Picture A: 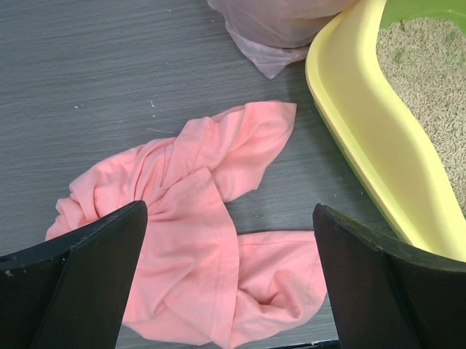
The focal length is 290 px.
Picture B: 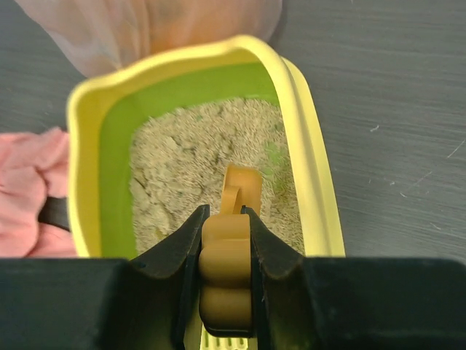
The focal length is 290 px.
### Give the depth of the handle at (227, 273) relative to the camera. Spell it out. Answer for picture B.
Eleven centimetres.

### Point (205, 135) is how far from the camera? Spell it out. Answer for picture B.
Thirty-nine centimetres.

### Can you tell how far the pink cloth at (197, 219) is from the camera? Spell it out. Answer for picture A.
Thirty-three centimetres.

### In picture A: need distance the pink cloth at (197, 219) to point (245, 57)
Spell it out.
Twenty-four centimetres.

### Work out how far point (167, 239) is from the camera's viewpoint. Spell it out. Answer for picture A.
Thirty-three centimetres.

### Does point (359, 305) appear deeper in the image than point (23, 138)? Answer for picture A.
No.

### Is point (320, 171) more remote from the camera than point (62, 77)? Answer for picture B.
No.

